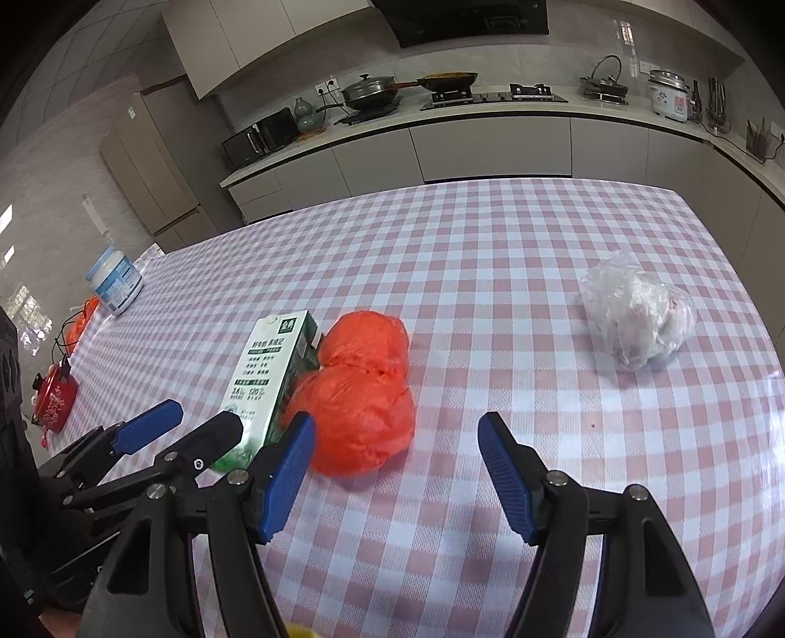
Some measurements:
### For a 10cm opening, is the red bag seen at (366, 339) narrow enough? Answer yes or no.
yes

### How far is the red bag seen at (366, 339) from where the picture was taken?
It's roughly 17.4cm from the lens.

